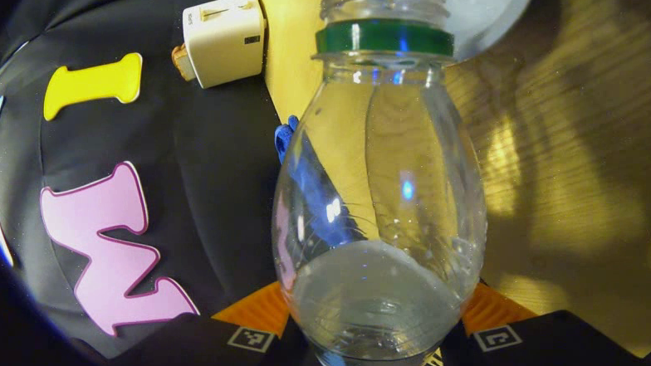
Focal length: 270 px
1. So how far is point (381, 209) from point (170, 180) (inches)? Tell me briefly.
Point (170, 180) lies at a distance from point (381, 209) of about 19.2 in.
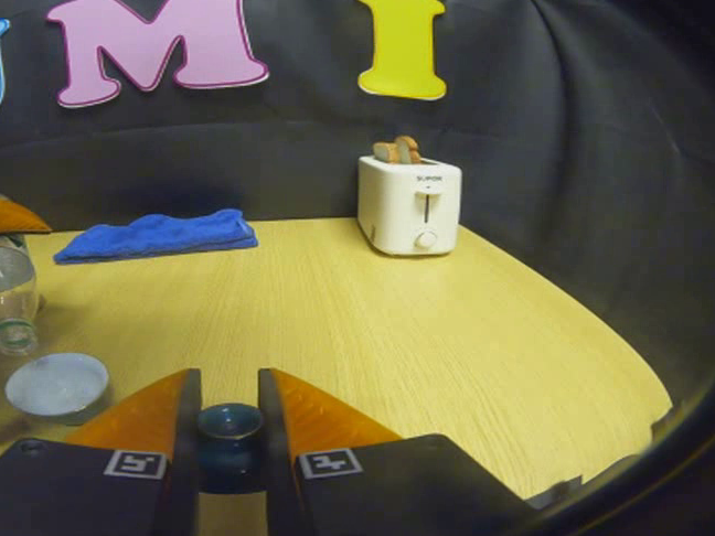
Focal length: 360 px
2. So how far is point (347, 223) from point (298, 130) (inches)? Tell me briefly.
Point (298, 130) lies at a distance from point (347, 223) of about 9.0 in.
